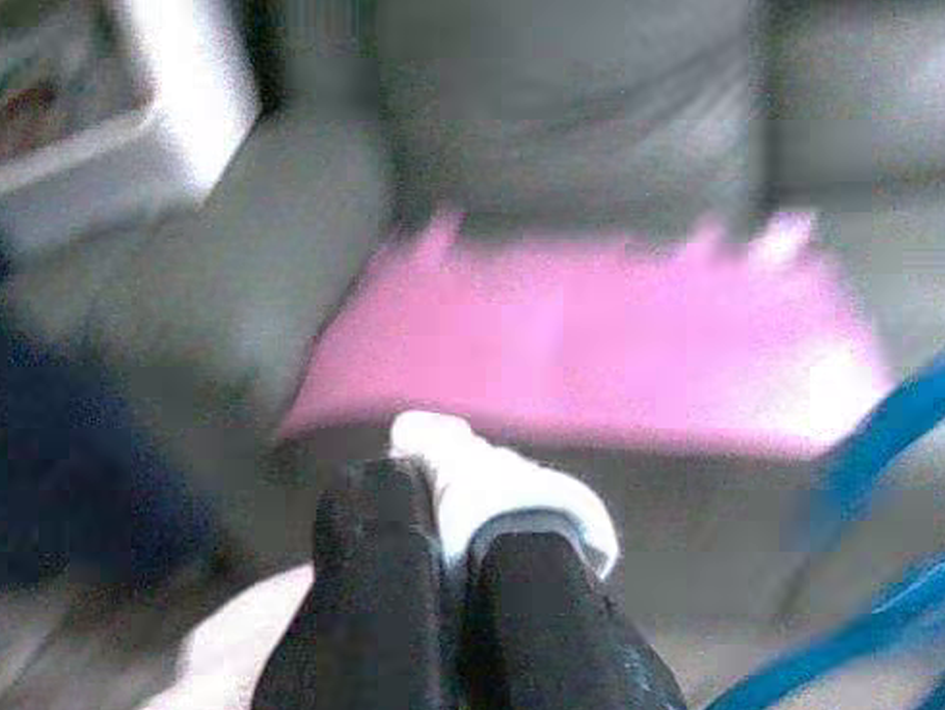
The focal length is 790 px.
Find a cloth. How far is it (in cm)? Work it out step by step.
Pixel: (535, 338)
Edge pixels: (339, 316), (874, 339)
Span in the image = sqrt((874 - 339)^2 + (339 - 316)^2) = 535 px
Real span: about 55.5 cm
Distance = focal length * real span / span in the image = 790 * 55.5 / 535 = 82.0 cm
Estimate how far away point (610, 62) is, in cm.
96.2
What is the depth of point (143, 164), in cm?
86.5
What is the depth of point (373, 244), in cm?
104.9
